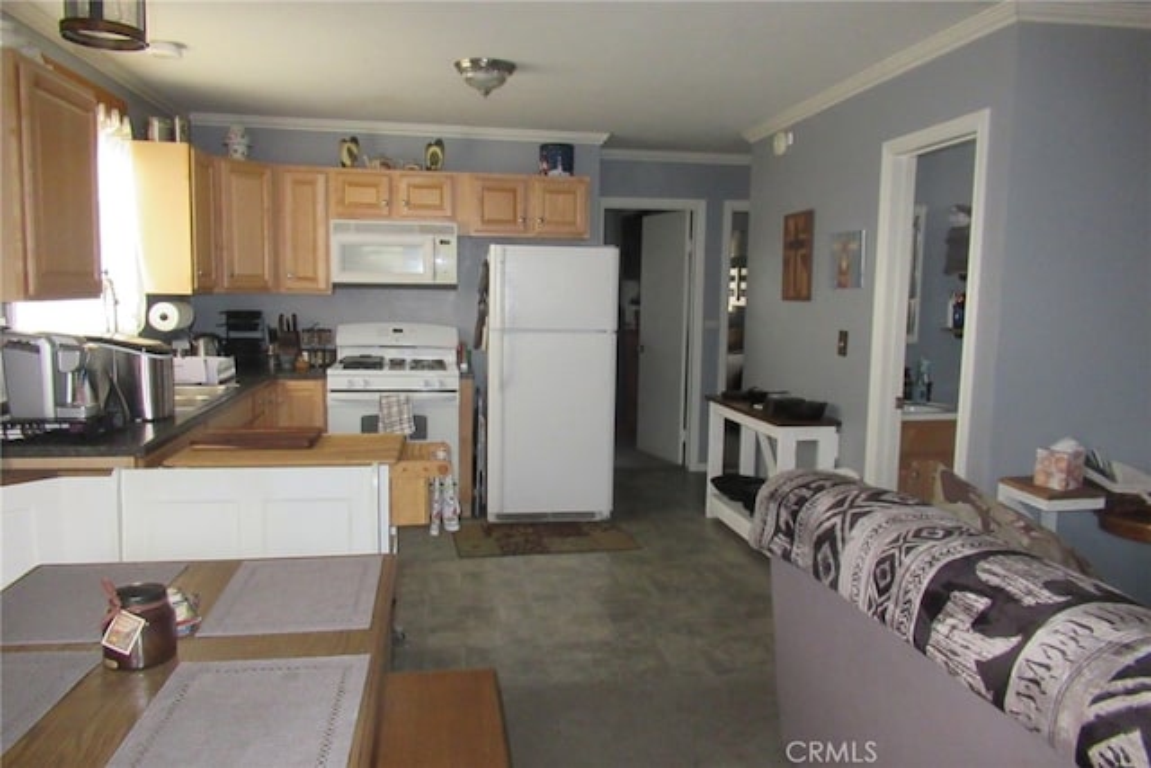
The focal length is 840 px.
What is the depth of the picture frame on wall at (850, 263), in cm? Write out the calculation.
Endpoints: (848, 230), (848, 289)
Physical span ~ 27.7 cm
Span in pixels = 289 - 230 = 59 px
Depth = focal length * physical span / span in pixels = 840 * 27.7 / 59 = 394.4 cm
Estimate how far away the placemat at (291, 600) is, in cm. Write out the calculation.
Endpoints: (205, 613), (374, 606)
Physical span ~ 30.6 cm
Span in pixels = sqrt((374 - 205)**2 + (613 - 606)**2) = 169 px
Depth = focal length * physical span / span in pixels = 840 * 30.6 / 169 = 152.1 cm
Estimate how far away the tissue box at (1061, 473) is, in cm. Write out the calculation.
Endpoints: (1033, 469), (1083, 469)
Physical span ~ 17.2 cm
Span in pixels = 1083 - 1033 = 50 px
Depth = focal length * physical span / span in pixels = 840 * 17.2 / 50 = 289.0 cm
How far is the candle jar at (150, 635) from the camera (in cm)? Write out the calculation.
Endpoints: (140, 582), (140, 670)
Physical span ~ 13.1 cm
Span in pixels = 670 - 582 = 88 px
Depth = focal length * physical span / span in pixels = 840 * 13.1 / 88 = 125.0 cm
